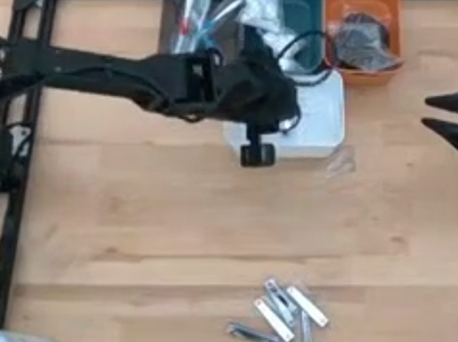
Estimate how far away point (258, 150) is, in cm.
89.0
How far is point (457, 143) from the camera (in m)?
0.875
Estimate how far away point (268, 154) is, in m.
0.888
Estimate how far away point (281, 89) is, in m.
0.859
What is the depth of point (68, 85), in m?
0.722
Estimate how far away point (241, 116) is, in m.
0.860
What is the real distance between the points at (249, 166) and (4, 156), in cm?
36.1
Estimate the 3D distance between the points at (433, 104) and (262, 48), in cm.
26.3
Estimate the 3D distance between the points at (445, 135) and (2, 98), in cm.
58.6
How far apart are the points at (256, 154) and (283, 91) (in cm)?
10.6
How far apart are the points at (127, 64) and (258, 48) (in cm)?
23.0
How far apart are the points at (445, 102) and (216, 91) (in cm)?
33.7
